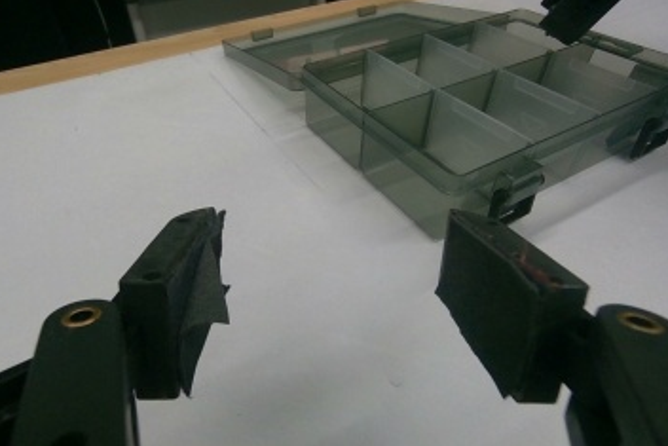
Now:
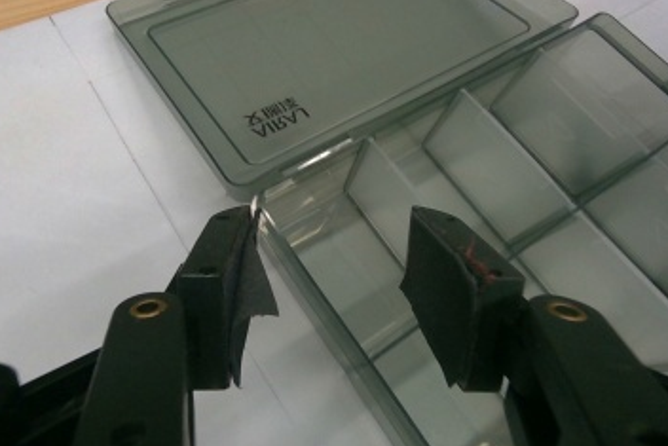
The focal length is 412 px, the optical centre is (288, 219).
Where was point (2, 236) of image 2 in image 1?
[157, 125]
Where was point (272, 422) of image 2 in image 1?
[314, 195]
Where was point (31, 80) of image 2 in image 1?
[177, 73]
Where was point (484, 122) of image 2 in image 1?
[444, 46]
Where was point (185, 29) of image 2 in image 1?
[266, 52]
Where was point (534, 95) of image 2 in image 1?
[484, 48]
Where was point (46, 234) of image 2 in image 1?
[181, 124]
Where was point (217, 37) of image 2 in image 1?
[285, 54]
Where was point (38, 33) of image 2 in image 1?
[183, 57]
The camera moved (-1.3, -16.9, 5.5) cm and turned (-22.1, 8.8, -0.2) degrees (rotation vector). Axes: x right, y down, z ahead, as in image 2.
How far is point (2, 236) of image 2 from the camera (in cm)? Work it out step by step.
In image 1: (157, 125)
Lens distortion: small
With the camera's turn undone = (157, 125) rotated by (22.1, -8.8, 0.2) degrees = (48, -86)
Shift in y = -86 − 236 = -322 px
Pixels from centre = -86 − 219 = -305 px
Depth = (focal length × move down − pixels from centre × move ahead) ÷ shift = (412 × (-16.9) − (-305) × 5.5) ÷ (-322) = (-6962.8 − (-1677.5)) ÷ (-322) = -5285.3 ÷ (-322) = 16.4 cm
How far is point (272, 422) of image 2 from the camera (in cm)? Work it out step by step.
In image 1: (314, 195)
Lens distortion: small
With the camera's turn undone = (314, 195) rotated by (22.1, -8.8, 0.2) degrees = (250, 22)
Shift in y = 22 − 422 = -400 px
Pixels from centre = 22 − 219 = -197 px
Depth = (focal length × move down − pixels from centre × move ahead) ÷ shift = (412 × (-16.9) − (-197) × 5.5) ÷ (-400) = (-6962.8 − (-1083.5)) ÷ (-400) = -5879.3 ÷ (-400) = 14.7 cm
